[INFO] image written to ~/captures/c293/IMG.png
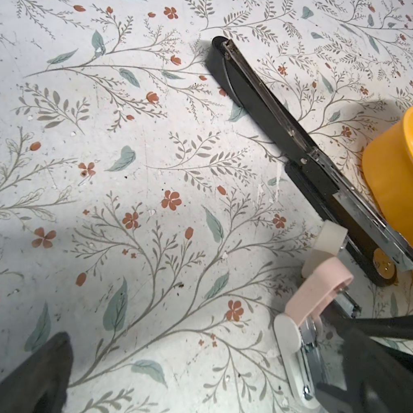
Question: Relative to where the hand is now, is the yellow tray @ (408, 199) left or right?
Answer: Right.

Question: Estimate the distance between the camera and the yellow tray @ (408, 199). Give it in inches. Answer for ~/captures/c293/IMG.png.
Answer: Around 10.8 inches.

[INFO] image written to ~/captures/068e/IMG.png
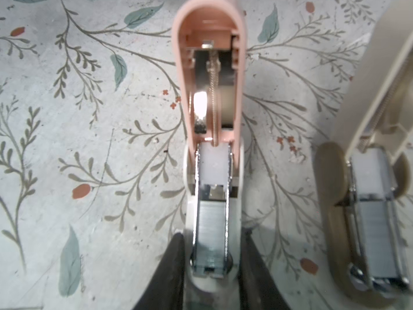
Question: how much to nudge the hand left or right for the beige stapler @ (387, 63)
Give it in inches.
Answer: Right: 2.1 inches.

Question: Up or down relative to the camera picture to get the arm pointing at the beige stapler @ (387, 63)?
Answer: Up.

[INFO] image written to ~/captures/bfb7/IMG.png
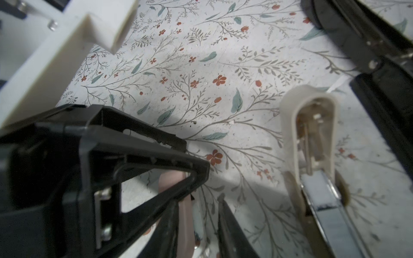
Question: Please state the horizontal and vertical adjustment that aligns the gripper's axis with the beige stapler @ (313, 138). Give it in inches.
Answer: Right: 2.7 inches, up: 1.7 inches.

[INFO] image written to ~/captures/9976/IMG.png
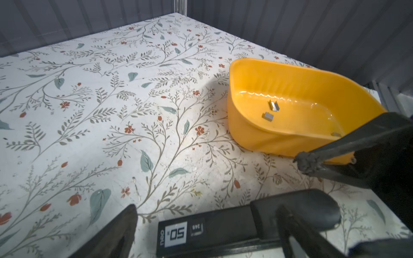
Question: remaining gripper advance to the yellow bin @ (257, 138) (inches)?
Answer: Around 3.9 inches.

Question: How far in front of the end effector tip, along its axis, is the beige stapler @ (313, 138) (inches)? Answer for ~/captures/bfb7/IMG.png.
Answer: Around 0.4 inches.

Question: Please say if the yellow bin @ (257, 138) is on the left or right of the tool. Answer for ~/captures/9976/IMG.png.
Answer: Right.

